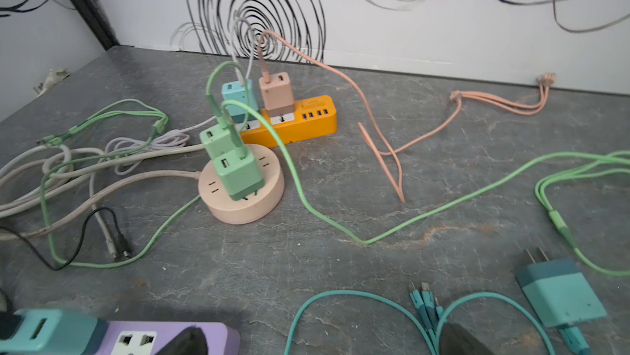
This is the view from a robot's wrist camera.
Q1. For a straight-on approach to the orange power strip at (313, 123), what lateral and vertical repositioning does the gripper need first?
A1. 0.7 centimeters to the left and 1.0 centimeters up

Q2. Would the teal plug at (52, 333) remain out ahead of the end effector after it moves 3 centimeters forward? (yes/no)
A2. Yes

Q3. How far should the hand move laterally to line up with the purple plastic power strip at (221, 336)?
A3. 8.0 centimeters to the left

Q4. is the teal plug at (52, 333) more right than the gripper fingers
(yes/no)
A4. No

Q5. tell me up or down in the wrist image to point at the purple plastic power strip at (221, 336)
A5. Down

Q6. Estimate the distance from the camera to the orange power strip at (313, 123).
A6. About 35.8 centimeters

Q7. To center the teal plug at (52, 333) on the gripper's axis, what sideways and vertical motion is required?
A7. 18.8 centimeters to the left and 7.4 centimeters down

